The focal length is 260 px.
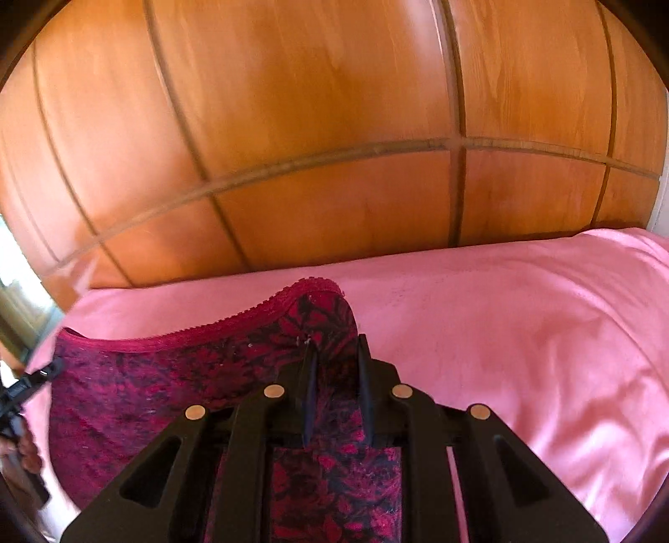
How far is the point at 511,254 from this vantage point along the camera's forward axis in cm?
33.3

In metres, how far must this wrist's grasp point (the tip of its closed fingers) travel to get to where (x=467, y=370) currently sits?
0.172

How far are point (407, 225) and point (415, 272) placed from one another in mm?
100

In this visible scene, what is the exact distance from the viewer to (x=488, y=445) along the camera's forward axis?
0.165 feet

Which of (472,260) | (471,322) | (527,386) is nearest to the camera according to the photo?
(527,386)

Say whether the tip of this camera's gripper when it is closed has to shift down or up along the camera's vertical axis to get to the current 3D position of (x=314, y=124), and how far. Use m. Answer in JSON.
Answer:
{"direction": "up", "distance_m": 0.236}

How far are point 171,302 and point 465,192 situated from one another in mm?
552

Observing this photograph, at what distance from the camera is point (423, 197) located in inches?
14.46

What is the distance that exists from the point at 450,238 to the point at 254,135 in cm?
35.7

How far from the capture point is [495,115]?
9.43 inches

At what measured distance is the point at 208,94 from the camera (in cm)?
24.0

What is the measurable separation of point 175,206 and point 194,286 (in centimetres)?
15.6

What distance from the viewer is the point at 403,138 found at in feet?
0.976

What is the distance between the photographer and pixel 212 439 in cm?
6.2

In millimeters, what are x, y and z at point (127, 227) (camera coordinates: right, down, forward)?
(-443, -116, 412)

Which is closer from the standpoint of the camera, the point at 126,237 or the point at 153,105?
the point at 153,105

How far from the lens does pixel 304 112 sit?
271mm

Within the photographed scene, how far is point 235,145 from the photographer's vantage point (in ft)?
1.005

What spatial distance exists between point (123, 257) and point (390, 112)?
25.63 inches

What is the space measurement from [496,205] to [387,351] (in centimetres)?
30.7

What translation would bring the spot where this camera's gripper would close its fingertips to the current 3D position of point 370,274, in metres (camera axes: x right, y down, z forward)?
(0.051, -0.046, 0.241)

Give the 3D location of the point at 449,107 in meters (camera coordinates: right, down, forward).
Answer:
(0.145, -0.218, 0.247)

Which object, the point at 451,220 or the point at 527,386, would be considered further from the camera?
the point at 451,220

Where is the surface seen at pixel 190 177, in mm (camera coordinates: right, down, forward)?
(-231, -167, 344)

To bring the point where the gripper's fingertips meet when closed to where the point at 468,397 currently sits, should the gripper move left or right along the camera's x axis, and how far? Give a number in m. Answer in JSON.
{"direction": "right", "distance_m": 0.126}

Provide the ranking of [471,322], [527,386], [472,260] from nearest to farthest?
[527,386]
[471,322]
[472,260]

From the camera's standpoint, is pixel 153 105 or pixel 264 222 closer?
pixel 153 105
